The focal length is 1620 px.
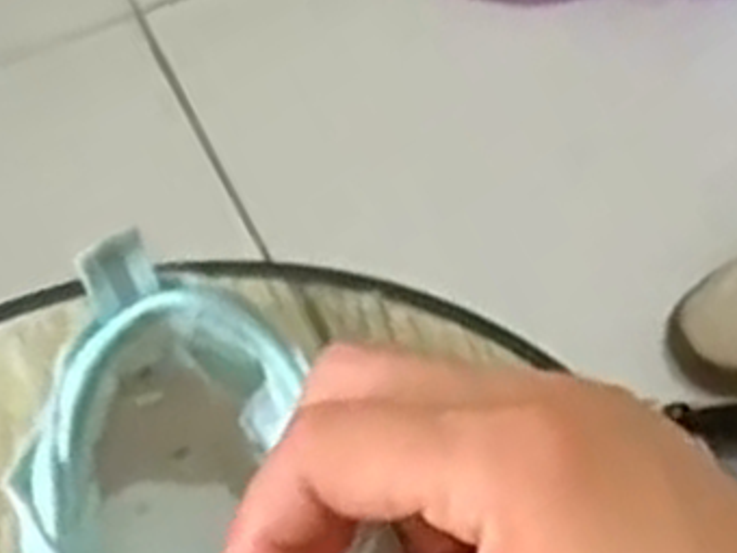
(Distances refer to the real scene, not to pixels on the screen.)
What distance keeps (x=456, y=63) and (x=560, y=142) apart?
0.292 feet

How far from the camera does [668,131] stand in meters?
1.025

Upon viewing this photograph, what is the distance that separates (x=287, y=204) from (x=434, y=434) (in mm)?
725

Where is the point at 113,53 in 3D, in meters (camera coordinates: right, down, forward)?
(-0.165, -0.146, 1.084)

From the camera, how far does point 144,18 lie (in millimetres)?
1098

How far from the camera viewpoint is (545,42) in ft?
3.502

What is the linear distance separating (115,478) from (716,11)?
0.739m

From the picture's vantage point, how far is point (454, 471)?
292mm

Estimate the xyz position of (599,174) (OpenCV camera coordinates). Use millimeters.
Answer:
(147, -65, 1026)

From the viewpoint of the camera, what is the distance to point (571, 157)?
1.034m

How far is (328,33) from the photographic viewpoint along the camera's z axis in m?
1.087

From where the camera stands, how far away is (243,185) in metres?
1.019

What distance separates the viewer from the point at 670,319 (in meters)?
0.923

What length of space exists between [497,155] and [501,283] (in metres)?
0.094

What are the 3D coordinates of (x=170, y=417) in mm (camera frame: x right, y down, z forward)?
(-48, 34, 405)

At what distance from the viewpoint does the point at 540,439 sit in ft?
0.945
